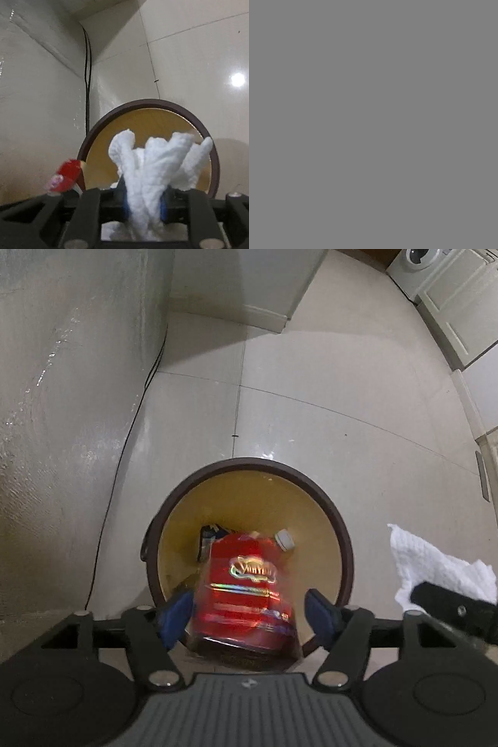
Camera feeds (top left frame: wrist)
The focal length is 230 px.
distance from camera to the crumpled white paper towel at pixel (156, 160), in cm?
Depth: 11.7 centimetres.

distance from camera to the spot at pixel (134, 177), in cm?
Depth: 11.4 centimetres.

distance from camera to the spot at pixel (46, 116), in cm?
Depth: 56.6 centimetres.

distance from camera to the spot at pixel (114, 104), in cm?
Depth: 74.7 centimetres.

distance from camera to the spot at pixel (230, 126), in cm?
Depth: 56.7 centimetres.

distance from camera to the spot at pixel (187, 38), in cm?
Depth: 71.2 centimetres.

